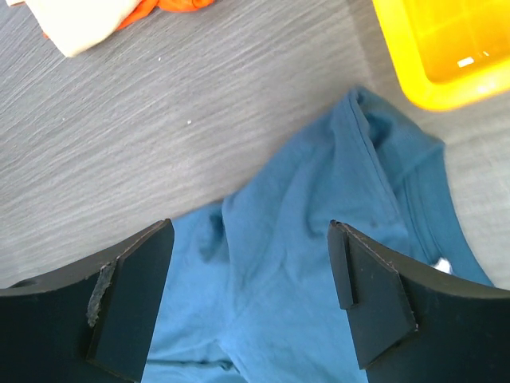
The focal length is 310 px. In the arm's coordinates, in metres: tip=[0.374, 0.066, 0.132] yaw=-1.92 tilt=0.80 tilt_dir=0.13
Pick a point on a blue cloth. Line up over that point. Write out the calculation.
Blue cloth: pixel (250, 313)
Going straight down, the gripper lands at: (302, 197)
Offset right in the picture ≈ -0.054 m
Offset up in the picture ≈ -0.121 m
Picture right, in the arm's axes = (cos(yaw), sin(yaw)) = (cos(-1.92), sin(-1.92)) = (-0.342, -0.940)
Picture up, in the arm's axes = (-sin(yaw), cos(yaw)) = (0.940, -0.342)
Move = offset right * picture right + offset up * picture up = -0.054 * (-0.342, -0.940) + (-0.121) * (0.940, -0.342) = (-0.095, 0.092) m
Target = tip + move = (0.374, 0.066) + (-0.095, 0.092) = (0.279, 0.158) m
Length of the move = sqrt((-0.095)^2 + 0.092^2) = 0.132 m
Lined up before moving (within 0.02 m)? 0.132 >= 0.02, so no
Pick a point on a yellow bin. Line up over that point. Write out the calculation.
Yellow bin: pixel (449, 45)
Going straight down, the gripper lands at: (302, 197)
Offset right in the picture ≈ 0.084 m
Offset up in the picture ≈ 0.100 m
Picture right, in the arm's axes = (cos(yaw), sin(yaw)) = (cos(-1.92), sin(-1.92)) = (-0.342, -0.940)
Picture up, in the arm's axes = (-sin(yaw), cos(yaw)) = (0.940, -0.342)
Move = offset right * picture right + offset up * picture up = 0.084 * (-0.342, -0.940) + 0.100 * (0.940, -0.342) = (0.065, -0.113) m
Target = tip + move = (0.374, 0.066) + (0.065, -0.113) = (0.439, -0.047) m
Length of the move = sqrt(0.065^2 + (-0.113)^2) = 0.130 m
Lined up before moving (within 0.02 m)? 0.130 >= 0.02, so no
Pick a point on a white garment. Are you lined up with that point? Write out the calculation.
White garment: pixel (76, 24)
Going straight down, the gripper lands at: (302, 197)
Offset right in the picture ≈ -0.215 m
Offset up in the picture ≈ 0.142 m
Picture right, in the arm's axes = (cos(yaw), sin(yaw)) = (cos(-1.92), sin(-1.92)) = (-0.342, -0.940)
Picture up, in the arm's axes = (-sin(yaw), cos(yaw)) = (0.940, -0.342)
Move = offset right * picture right + offset up * picture up = -0.215 * (-0.342, -0.940) + 0.142 * (0.940, -0.342) = (0.207, 0.154) m
Target = tip + move = (0.374, 0.066) + (0.207, 0.154) = (0.581, 0.220) m
Length of the move = sqrt(0.207^2 + 0.154^2) = 0.258 m
Lined up (within 0.02 m)? 0.258 >= 0.02, so no
